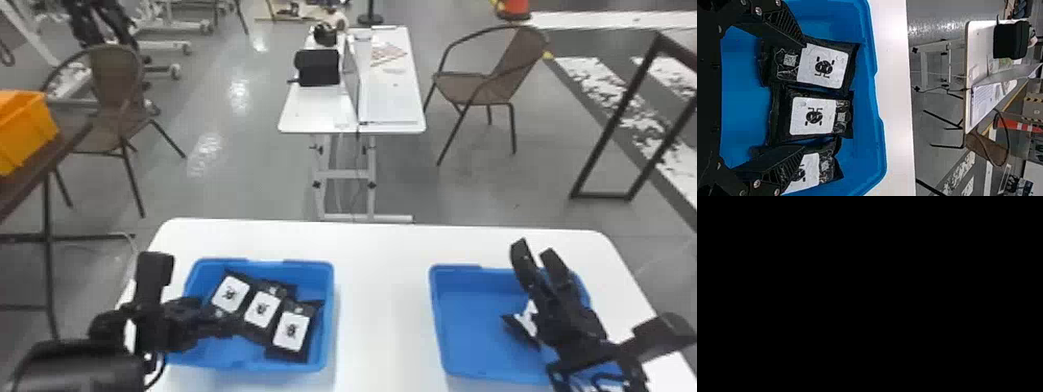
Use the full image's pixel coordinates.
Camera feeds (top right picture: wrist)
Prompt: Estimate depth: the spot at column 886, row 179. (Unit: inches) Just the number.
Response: 18.5

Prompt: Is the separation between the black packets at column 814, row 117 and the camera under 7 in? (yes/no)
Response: no

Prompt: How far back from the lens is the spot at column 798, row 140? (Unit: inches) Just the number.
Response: 10.4

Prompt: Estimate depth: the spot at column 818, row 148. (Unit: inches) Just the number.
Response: 10.7

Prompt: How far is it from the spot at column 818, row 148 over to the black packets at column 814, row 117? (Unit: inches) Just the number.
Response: 1.9

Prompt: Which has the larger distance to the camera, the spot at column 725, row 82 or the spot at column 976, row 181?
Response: spot at column 976, row 181

